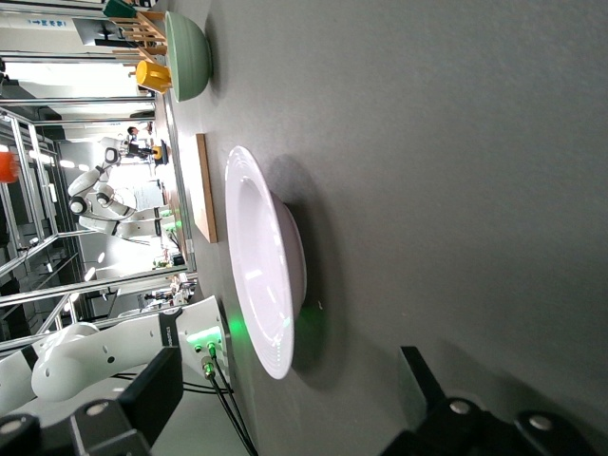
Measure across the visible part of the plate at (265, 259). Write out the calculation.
Physical size ≈ 17.9 cm
Opposite edges: (247, 149), (288, 371)
Size in pixels = √((288 - 247)² + (371 - 149)²) = 226 px
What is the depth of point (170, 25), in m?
0.541
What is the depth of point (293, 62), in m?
0.279
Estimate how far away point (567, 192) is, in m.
0.107
